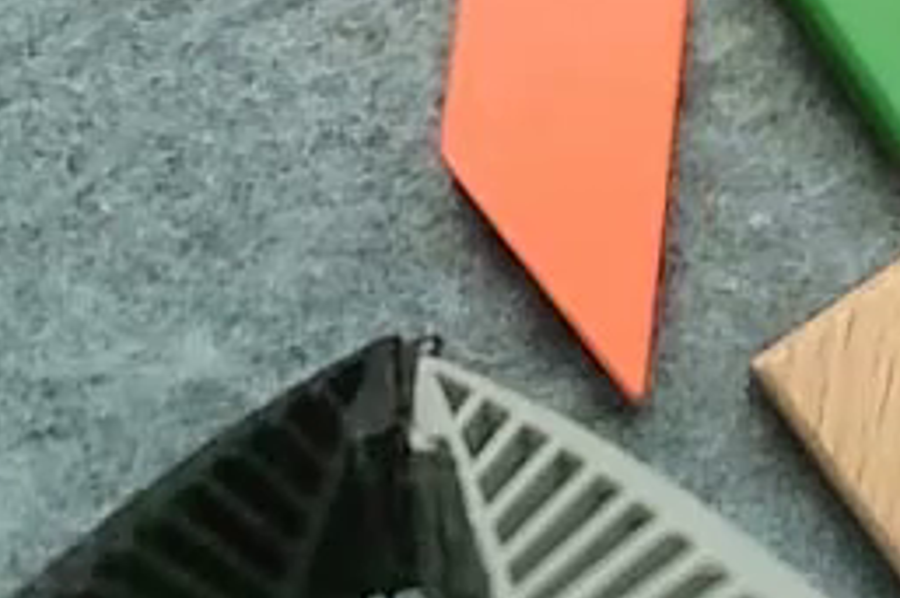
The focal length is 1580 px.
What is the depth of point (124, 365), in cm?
18.0
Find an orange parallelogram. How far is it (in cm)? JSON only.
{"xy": [569, 64], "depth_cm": 17.2}
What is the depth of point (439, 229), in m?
0.180
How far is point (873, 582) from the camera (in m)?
0.171
